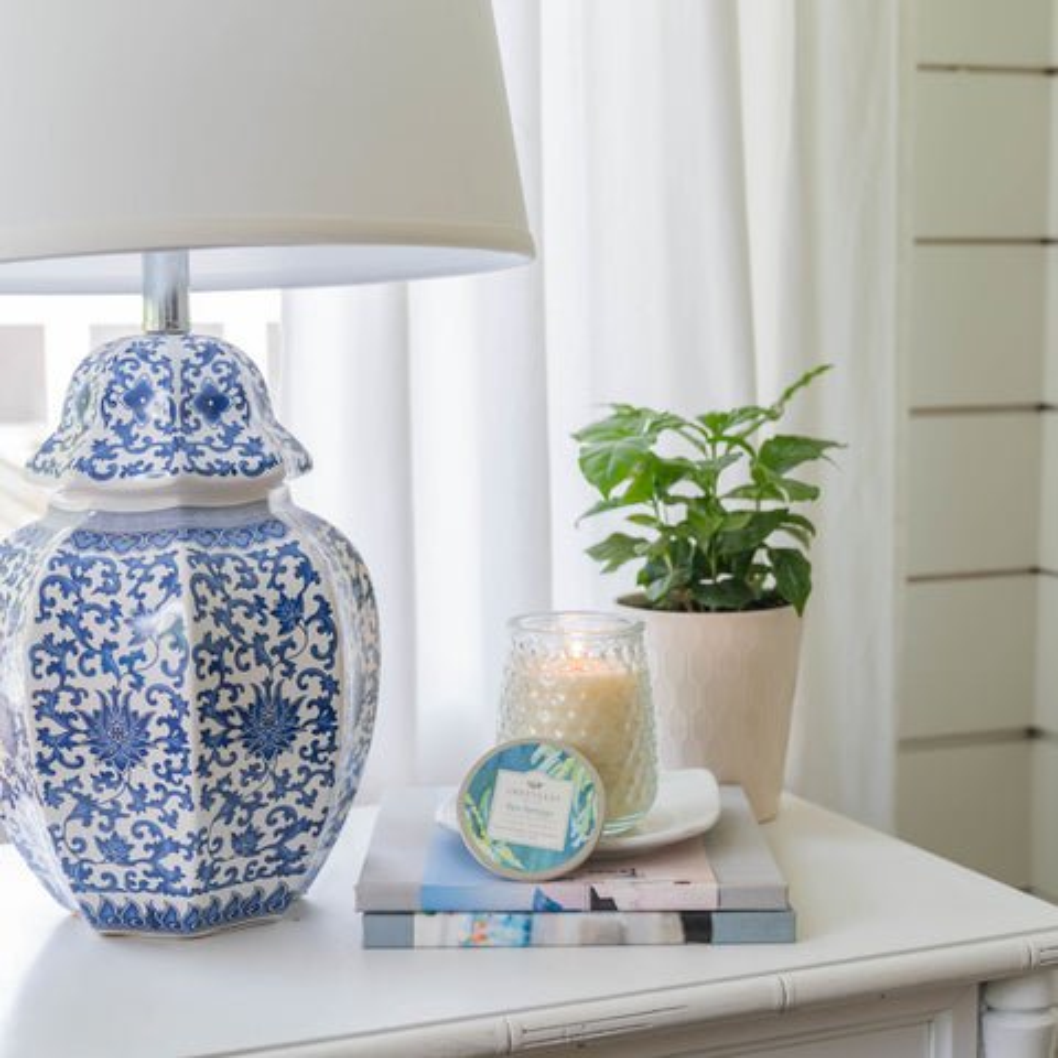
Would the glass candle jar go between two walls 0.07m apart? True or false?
False
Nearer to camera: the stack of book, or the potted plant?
The stack of book
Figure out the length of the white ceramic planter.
Roughly 0.14m
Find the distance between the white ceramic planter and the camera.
Roughly 1.74m
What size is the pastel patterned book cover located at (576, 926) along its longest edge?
Roughly 0.24m
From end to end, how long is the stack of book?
Roughly 0.24m
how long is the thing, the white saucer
Roughly 0.17m
